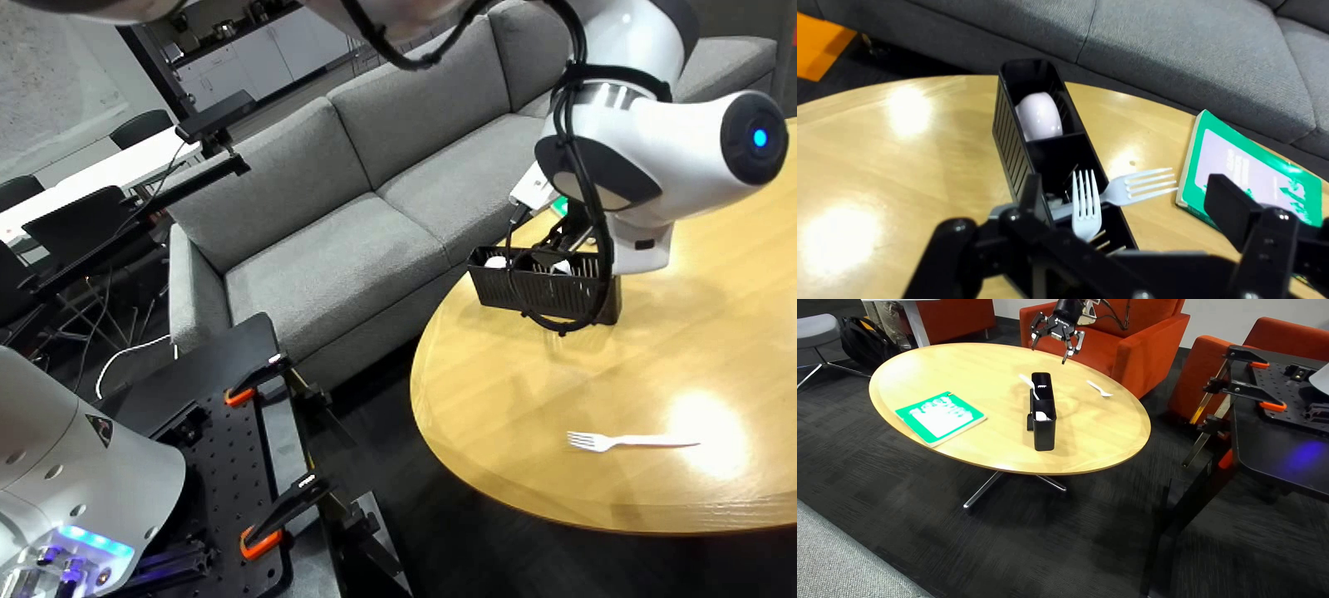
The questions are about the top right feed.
Relative to the camera, the slanting fork near <1123, 190> sits at a depth of 0.249 m.
From the viewpoint of this photo, the green-and-white book near <1258, 164> is 0.519 m away.
In camera coordinates, the tines-up fork near <1086, 222> has a depth of 0.238 m.
The camera depth at the surface at <1198, 105> is 0.923 m.
The segment joining the surface at <1198, 105> and the slanting fork near <1123, 190> has a length of 0.782 m.
